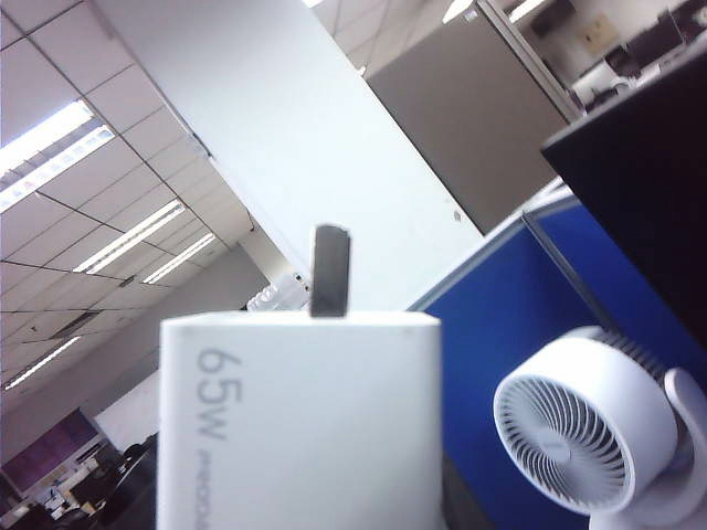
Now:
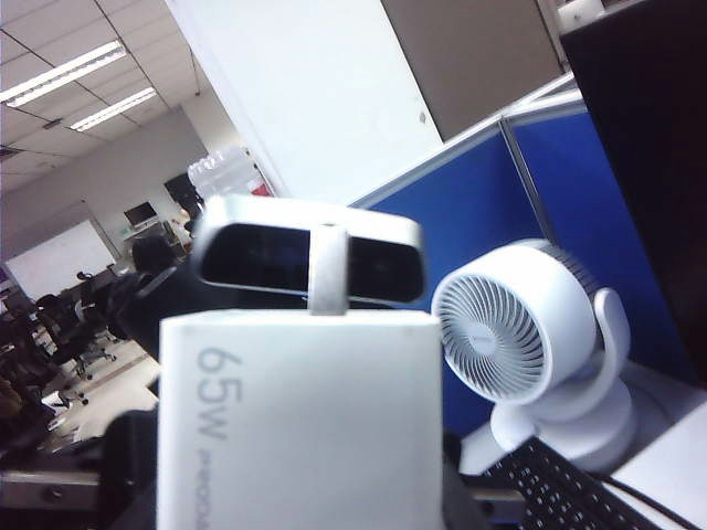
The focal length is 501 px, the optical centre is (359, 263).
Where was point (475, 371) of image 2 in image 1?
[555, 481]
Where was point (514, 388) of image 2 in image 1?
[601, 495]
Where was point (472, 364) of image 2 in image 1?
[550, 474]
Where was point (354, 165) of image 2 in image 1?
[403, 268]
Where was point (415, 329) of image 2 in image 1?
moved
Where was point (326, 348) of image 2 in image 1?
moved
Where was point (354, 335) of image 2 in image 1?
moved
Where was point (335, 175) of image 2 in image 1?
[387, 281]
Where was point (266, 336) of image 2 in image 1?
moved
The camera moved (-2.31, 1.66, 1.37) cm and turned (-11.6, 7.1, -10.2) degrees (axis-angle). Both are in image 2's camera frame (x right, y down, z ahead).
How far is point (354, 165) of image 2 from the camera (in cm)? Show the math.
Match in image 1: (403, 268)
Lens distortion: small
Without the rotation = (403, 268) rotated by (11.6, -7.1, 10.2) degrees = (349, 168)
Shift in x = 349 - 354 = -5 px, too small to triangulate
Depth ≈ 248.0 cm
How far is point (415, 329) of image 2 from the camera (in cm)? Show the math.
Match in image 1: it moved, so can't triangulate
Depth ≈ 8.0 cm
